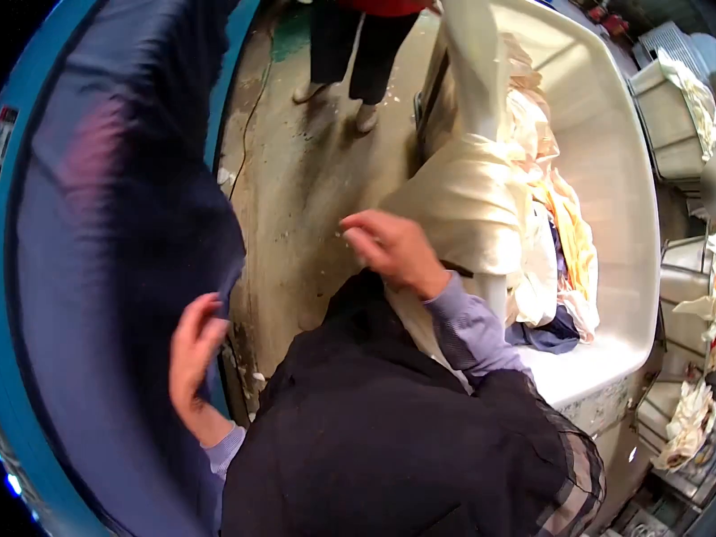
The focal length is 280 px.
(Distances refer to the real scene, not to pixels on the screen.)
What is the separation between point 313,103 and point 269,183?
1.498 ft

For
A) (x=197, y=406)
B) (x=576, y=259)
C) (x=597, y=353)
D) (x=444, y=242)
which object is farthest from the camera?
(x=576, y=259)

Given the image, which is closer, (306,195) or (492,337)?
(492,337)

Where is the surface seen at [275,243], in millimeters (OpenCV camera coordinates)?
(-374, -112, 1203)

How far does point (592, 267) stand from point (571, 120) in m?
0.58

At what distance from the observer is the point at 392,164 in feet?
4.05

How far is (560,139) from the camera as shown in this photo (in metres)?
0.81

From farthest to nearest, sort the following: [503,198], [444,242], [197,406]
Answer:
[444,242]
[503,198]
[197,406]

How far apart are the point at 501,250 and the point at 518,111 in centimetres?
57.7

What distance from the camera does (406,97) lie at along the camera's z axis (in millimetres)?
1218

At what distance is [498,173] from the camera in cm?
41.1

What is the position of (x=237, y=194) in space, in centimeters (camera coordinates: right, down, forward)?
(-56.3, -34.4, 116.1)

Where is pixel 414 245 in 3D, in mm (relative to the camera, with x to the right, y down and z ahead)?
(63, -26, 304)

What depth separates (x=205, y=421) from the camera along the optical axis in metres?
0.27

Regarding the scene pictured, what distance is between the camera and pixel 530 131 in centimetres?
64.8

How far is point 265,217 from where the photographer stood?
3.933 ft

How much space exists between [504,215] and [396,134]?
37.95 inches

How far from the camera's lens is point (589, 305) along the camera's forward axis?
68.6cm

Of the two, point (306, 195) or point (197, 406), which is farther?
point (306, 195)

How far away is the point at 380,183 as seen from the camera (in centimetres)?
124.3

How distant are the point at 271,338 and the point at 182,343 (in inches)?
38.71

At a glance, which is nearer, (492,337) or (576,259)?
(492,337)

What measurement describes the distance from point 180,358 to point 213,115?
3.164ft
